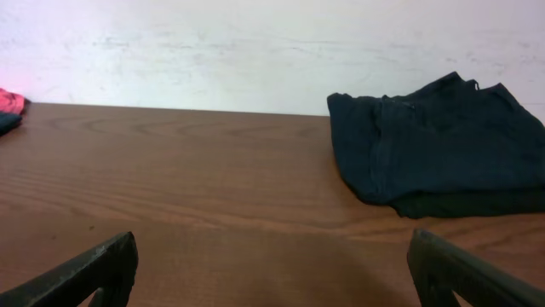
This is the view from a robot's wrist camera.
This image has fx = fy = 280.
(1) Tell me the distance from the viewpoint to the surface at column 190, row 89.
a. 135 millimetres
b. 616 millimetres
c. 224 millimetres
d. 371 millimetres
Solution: b.
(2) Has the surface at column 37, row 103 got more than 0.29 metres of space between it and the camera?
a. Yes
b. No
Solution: a.
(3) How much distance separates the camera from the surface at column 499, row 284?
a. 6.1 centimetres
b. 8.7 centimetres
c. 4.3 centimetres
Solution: a.
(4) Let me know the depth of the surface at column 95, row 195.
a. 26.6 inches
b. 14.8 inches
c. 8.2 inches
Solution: b.
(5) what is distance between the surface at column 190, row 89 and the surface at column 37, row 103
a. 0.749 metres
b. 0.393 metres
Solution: b.
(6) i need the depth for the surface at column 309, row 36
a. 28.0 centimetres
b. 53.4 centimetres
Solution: b.
